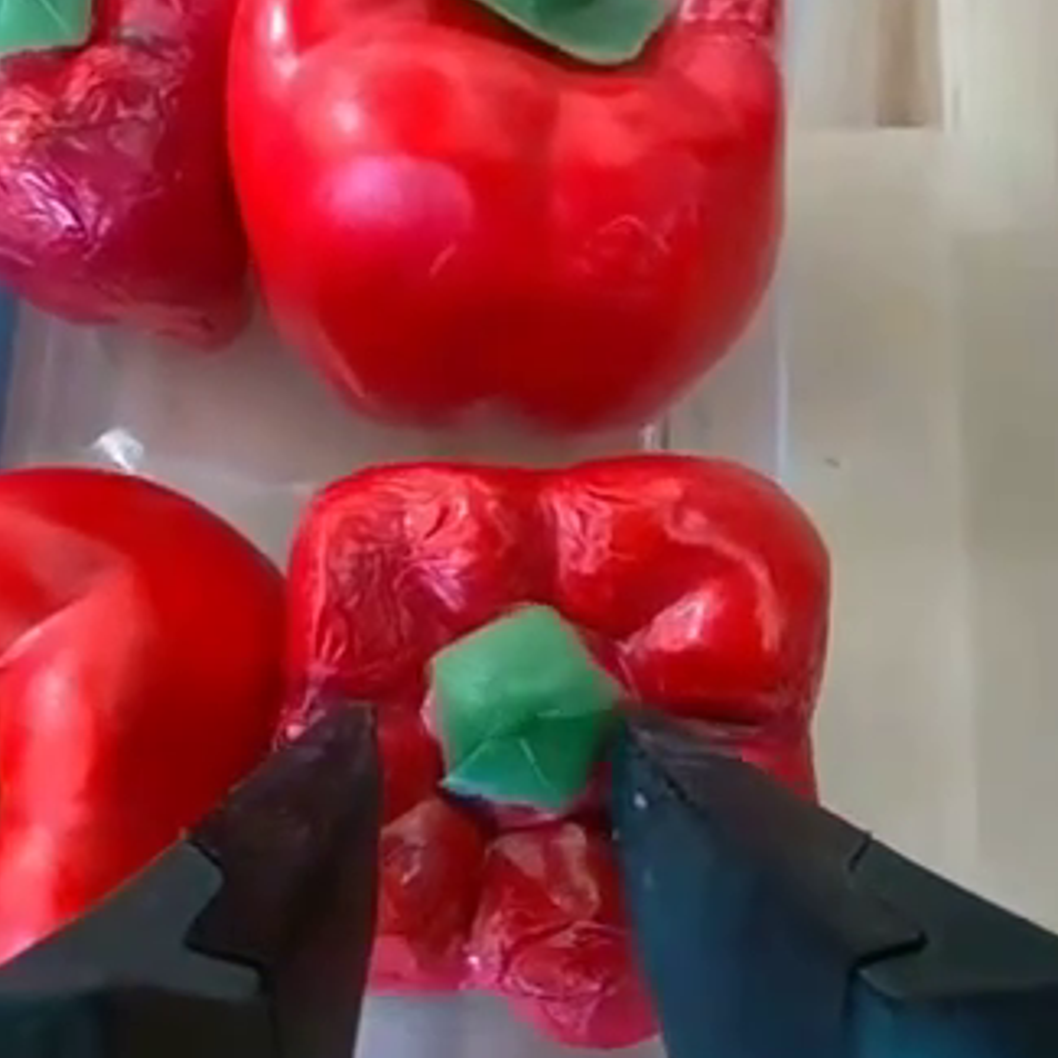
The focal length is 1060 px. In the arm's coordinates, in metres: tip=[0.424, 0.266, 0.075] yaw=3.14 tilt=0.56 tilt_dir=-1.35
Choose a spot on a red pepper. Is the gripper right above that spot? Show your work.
Red pepper: at (551, 714)
Going straight down, the gripper lands at: (507, 758)
Gap right in the picture ≈ 0.005 m
Gap up in the picture ≈ 0.004 m
Picture right, in the arm's axes = (cos(yaw), sin(yaw)) = (cos(3.14), sin(3.14)) = (-1.000, 0.002)
Picture up, in the arm's axes = (-sin(yaw), cos(yaw)) = (-0.002, -1.000)
Move = gap right · picture right + gap up · picture up = 0.005 · (-1.000, 0.002) + 0.004 · (-0.002, -1.000) = (-0.005, -0.004) m
Goal = tip + move = (0.424, 0.266) + (-0.005, -0.004) = (0.419, 0.262) m
Distance to move = √((-0.005)² + (-0.004)²) = 0.006 m
Lined up (within 0.02 m)? 0.006 < 0.02, so yes
